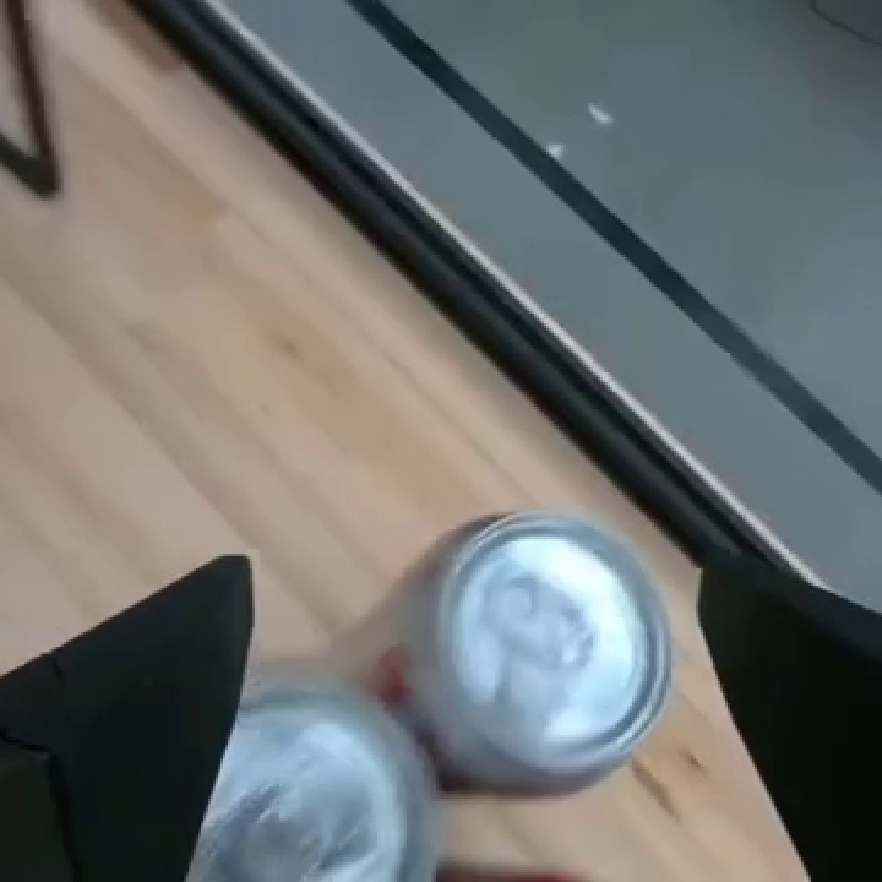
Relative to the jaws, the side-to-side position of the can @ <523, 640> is 1.3 centimetres right.
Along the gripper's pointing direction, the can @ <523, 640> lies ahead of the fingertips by 4.8 centimetres.
